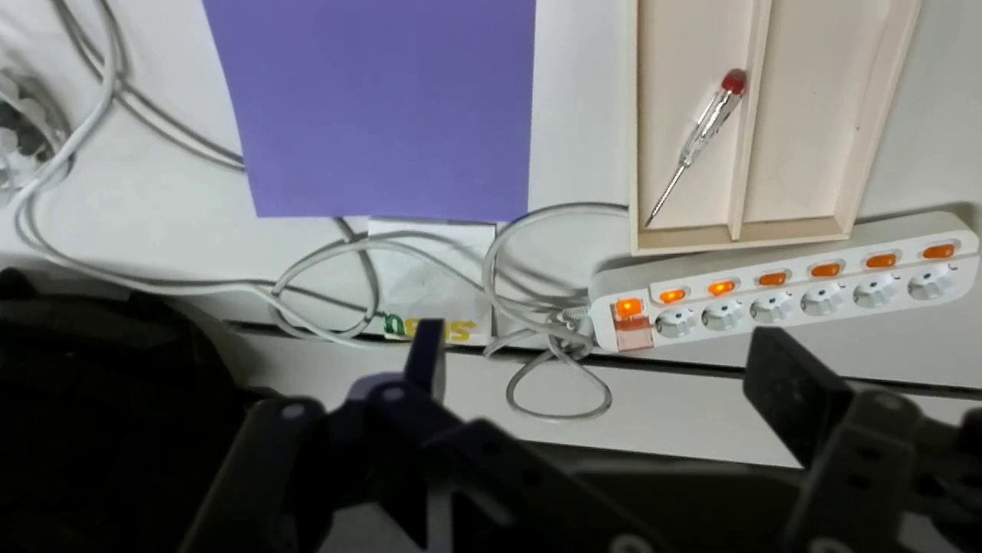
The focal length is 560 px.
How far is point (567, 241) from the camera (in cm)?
53.9
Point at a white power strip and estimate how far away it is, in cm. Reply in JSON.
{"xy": [785, 296], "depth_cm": 50.3}
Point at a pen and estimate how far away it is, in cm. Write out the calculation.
Location: (699, 140)
Opposite edges: (646, 226), (744, 70)
Apparent size = √((744 − 646)² + (226 − 70)²) = 184 px
True size ≈ 14.4 cm
Depth = focal length × true size ÷ apparent size = 560 × 14.4 ÷ 184 = 43.8 cm
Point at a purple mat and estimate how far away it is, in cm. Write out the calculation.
Location: (388, 108)
Opposite edges: (234, 110), (530, 110)
Apparent size = 530 − 234 = 296 px
True size ≈ 25.9 cm
Depth = focal length × true size ÷ apparent size = 560 × 25.9 ÷ 296 = 49.0 cm
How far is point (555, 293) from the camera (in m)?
0.579
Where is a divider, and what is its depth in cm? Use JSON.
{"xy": [746, 147], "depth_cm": 43.4}
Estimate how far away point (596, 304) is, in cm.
52.0
